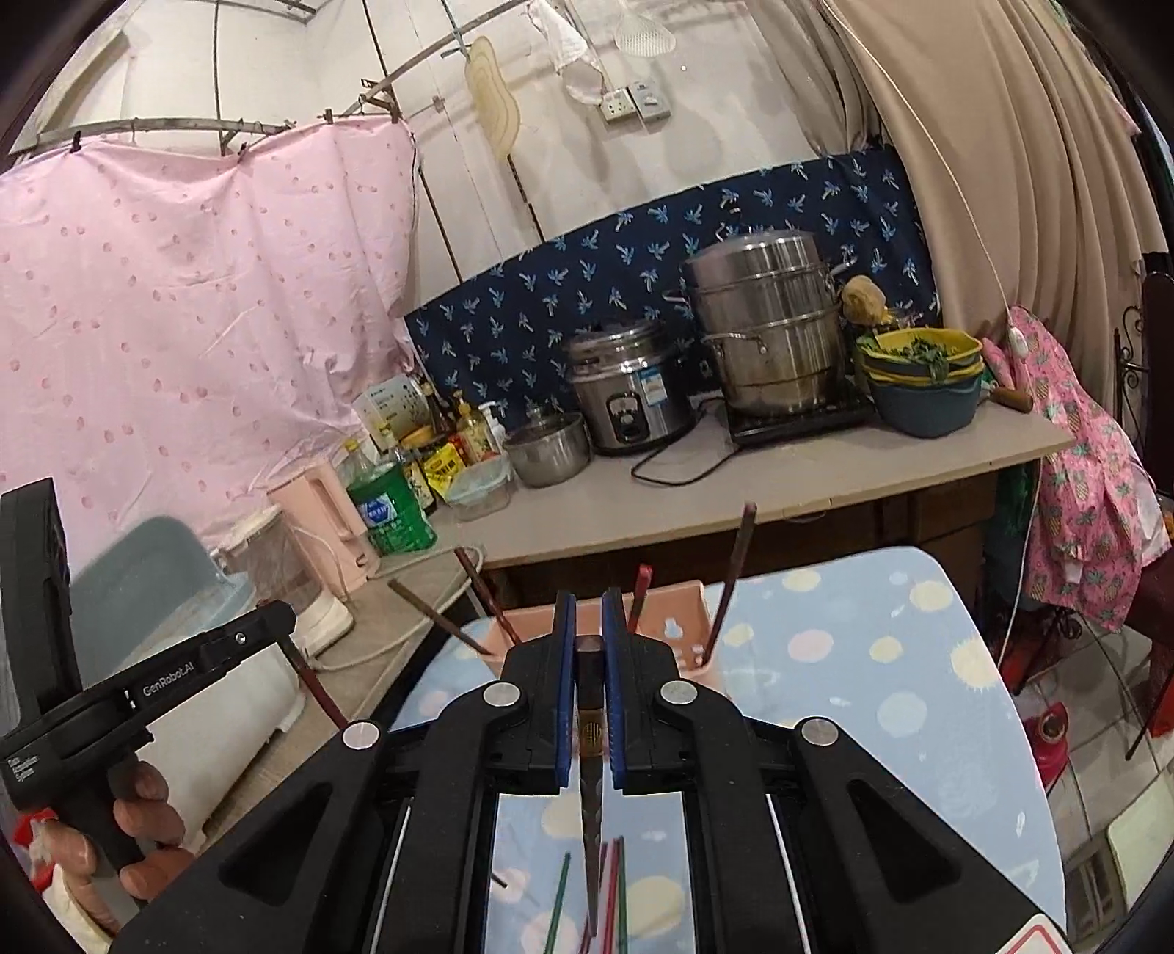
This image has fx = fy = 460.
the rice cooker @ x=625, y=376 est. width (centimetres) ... 22.8
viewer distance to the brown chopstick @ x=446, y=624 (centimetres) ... 33.8
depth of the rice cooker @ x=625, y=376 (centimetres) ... 88.0
